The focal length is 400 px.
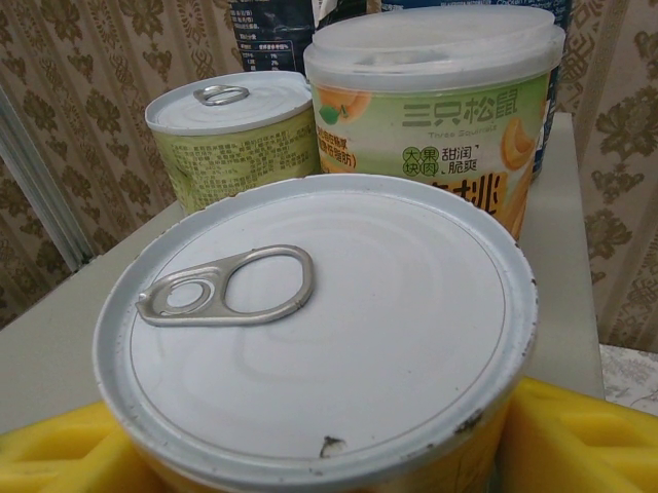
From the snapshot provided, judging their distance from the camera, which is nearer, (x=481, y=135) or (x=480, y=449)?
(x=480, y=449)

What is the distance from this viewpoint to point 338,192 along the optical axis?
95 mm

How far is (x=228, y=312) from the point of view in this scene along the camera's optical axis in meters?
0.066

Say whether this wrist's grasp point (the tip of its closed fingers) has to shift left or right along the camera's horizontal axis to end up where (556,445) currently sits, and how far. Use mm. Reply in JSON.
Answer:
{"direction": "right", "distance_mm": 33}

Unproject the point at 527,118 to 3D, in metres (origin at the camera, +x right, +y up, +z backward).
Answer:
(0.053, 0.034, -0.107)

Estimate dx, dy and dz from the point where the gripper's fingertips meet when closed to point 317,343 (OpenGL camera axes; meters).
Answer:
(-0.003, 0.021, 0.033)

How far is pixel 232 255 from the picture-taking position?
0.080 m

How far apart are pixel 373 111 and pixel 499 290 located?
0.198 ft

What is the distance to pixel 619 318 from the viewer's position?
1.728 feet

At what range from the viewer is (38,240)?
2.589 ft

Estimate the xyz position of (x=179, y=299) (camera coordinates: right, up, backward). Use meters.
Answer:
(-0.027, -0.009, -0.071)

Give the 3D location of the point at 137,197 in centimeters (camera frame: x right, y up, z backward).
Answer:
(-35.0, 8.7, -71.8)

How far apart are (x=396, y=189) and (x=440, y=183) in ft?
0.084

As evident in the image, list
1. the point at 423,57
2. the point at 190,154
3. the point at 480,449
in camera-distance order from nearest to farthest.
1. the point at 480,449
2. the point at 423,57
3. the point at 190,154

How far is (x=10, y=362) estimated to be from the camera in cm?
14.3

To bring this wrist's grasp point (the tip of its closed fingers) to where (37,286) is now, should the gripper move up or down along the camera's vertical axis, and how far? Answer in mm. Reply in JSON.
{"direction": "down", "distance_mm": 45}

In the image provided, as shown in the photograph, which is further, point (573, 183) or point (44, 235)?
point (44, 235)

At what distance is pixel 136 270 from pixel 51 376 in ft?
0.299

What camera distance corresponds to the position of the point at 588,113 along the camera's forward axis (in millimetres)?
403

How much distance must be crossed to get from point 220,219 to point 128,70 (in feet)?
1.950

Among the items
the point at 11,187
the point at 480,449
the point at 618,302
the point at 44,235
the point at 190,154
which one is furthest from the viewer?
the point at 44,235

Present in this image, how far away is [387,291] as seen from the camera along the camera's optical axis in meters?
0.067

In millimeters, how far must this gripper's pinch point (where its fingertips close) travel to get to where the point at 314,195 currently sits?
48

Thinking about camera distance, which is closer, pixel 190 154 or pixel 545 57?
pixel 545 57

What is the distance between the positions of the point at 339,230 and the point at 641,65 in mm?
434

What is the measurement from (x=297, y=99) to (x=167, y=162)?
60mm

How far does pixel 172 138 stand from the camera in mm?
148
